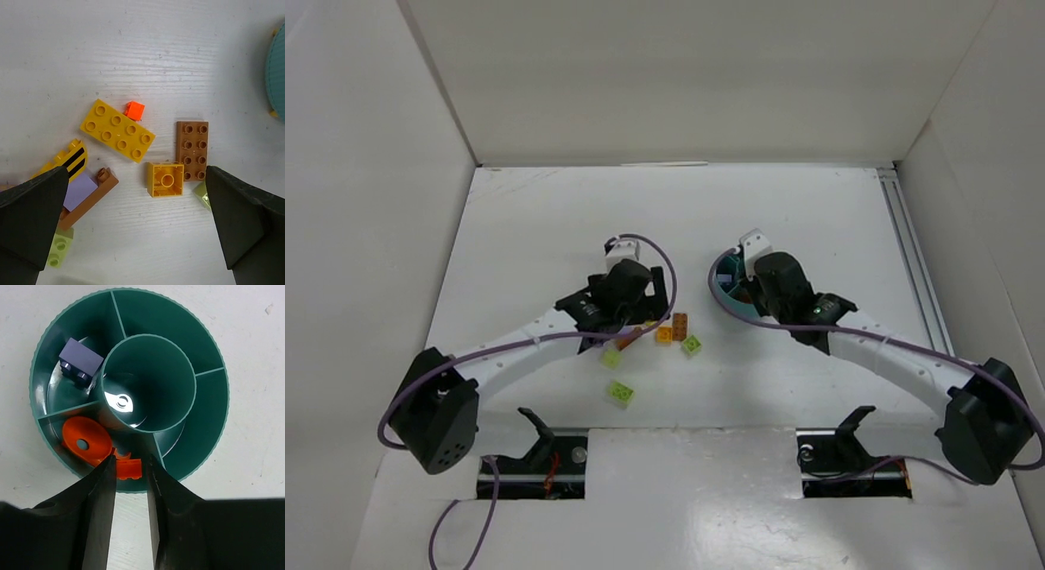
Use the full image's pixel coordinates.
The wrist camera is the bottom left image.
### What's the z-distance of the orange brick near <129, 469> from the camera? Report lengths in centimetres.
Approx. 14.5 cm.

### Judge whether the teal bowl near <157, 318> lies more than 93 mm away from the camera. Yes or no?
Yes.

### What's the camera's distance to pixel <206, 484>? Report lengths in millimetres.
Approx. 289 mm.

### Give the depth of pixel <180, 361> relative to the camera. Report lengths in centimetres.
Approx. 15.9 cm.

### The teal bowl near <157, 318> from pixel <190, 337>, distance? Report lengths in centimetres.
Approx. 3.2 cm.

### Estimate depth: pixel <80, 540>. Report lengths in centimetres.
Approx. 6.4 cm.

